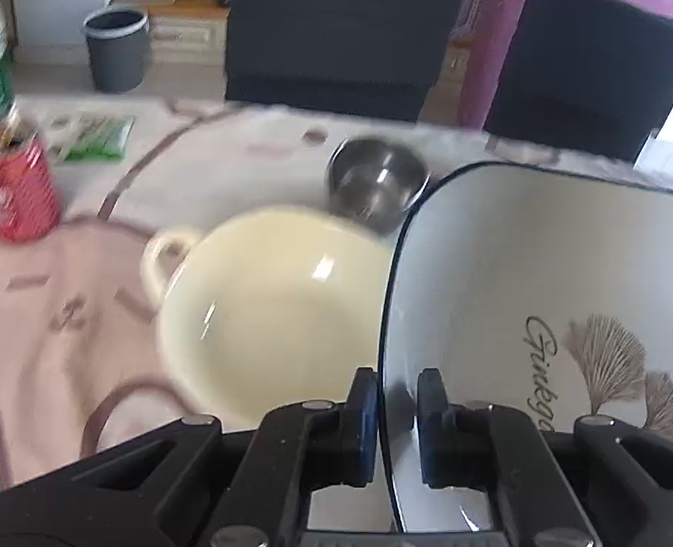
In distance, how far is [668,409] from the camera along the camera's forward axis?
165 millimetres

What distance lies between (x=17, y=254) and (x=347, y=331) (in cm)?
28.5

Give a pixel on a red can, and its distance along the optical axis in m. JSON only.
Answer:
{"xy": [18, 184], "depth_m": 0.374}

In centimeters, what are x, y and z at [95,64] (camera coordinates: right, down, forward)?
(-90.7, -74.9, 178.0)

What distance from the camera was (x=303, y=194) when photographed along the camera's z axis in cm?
50.1

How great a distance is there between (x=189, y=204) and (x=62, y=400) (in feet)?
0.685

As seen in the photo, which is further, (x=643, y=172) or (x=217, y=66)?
(x=217, y=66)

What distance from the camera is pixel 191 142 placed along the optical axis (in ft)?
1.733

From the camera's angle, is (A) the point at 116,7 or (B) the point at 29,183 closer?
(B) the point at 29,183

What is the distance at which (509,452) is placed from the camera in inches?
3.27

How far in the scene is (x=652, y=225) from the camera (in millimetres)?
172

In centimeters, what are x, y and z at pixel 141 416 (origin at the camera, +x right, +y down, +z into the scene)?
(-13.1, 9.5, 34.2)

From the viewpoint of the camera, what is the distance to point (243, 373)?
1.229 ft

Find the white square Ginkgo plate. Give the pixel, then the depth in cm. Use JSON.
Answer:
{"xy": [609, 305], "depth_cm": 17.3}

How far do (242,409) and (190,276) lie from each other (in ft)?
0.313

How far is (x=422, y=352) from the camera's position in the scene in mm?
155

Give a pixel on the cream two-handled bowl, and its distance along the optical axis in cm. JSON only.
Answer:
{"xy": [264, 305], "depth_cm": 41.4}

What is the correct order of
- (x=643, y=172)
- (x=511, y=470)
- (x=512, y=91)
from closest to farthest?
1. (x=511, y=470)
2. (x=643, y=172)
3. (x=512, y=91)

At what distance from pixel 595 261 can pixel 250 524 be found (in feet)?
0.498

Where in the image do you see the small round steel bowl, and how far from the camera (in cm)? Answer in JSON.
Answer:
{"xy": [378, 176], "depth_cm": 50.9}

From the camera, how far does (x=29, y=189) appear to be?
0.386 metres
